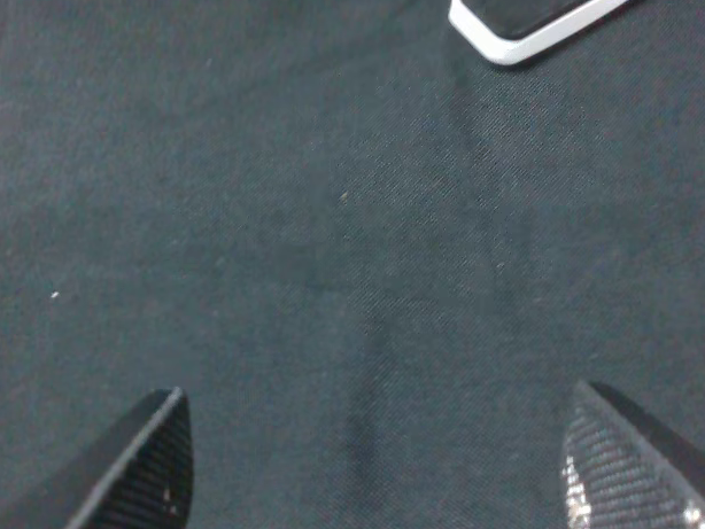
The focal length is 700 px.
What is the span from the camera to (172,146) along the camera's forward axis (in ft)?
1.35

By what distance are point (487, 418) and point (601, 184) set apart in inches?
5.79

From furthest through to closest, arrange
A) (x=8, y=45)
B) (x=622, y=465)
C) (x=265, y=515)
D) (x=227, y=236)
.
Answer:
(x=8, y=45), (x=227, y=236), (x=265, y=515), (x=622, y=465)

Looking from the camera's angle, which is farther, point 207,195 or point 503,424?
point 207,195

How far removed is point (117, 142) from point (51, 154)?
0.129ft

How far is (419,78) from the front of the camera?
42.5cm

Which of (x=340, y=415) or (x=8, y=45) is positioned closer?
(x=340, y=415)

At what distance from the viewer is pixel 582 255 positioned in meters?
0.37

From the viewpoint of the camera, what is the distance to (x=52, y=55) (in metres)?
0.45

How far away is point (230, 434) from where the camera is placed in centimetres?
33.9

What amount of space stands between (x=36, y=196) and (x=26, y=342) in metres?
0.09

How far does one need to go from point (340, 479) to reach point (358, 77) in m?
0.24

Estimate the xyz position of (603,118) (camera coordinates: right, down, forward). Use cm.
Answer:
(14.4, -8.4, 40.5)

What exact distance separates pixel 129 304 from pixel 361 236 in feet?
0.42

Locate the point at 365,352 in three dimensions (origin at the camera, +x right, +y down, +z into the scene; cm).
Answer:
(0.7, 4.5, 35.2)

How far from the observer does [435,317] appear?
0.36 metres

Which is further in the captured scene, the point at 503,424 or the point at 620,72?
the point at 620,72

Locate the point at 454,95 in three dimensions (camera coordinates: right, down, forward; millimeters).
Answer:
(61, -101, 418)

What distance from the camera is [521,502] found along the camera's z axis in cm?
31.9

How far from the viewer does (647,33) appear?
43.0 centimetres

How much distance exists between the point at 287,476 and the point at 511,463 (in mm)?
104

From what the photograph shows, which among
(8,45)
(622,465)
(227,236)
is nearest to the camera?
(622,465)

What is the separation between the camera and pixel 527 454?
1.075 ft
